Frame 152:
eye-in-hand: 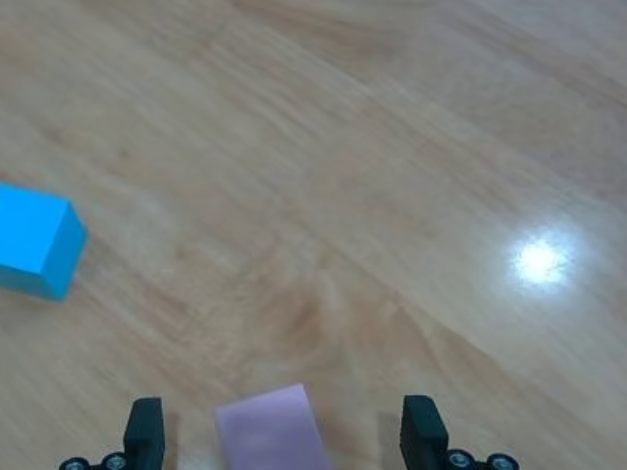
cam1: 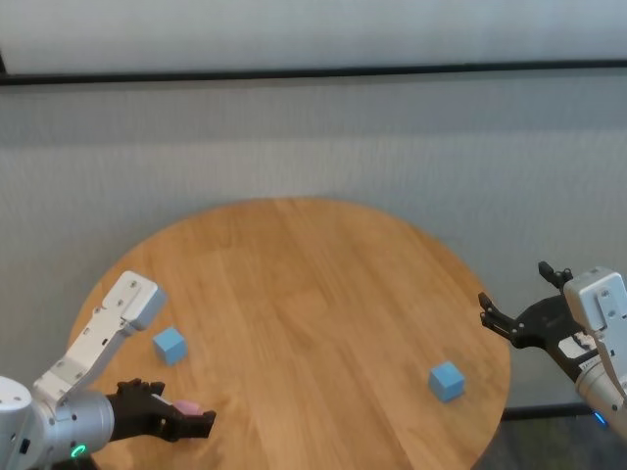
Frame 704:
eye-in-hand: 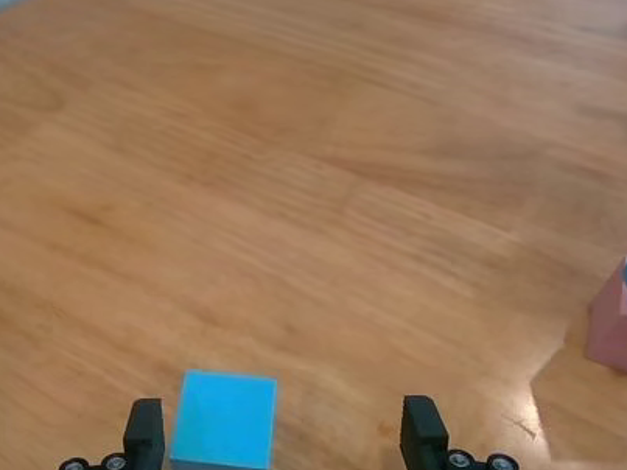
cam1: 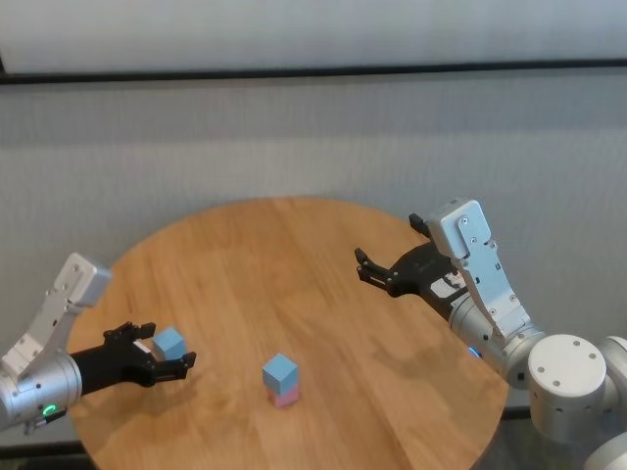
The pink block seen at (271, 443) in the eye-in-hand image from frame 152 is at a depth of 19 cm.
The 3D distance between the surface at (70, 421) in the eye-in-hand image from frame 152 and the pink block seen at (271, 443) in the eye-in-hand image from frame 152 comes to 8 cm.
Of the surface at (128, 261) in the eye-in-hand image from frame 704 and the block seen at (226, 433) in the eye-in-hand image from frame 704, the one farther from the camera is the surface at (128, 261) in the eye-in-hand image from frame 704.
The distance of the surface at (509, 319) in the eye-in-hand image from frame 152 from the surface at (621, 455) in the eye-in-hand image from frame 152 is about 6 cm.
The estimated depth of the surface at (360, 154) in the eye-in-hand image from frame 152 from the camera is 27 cm.
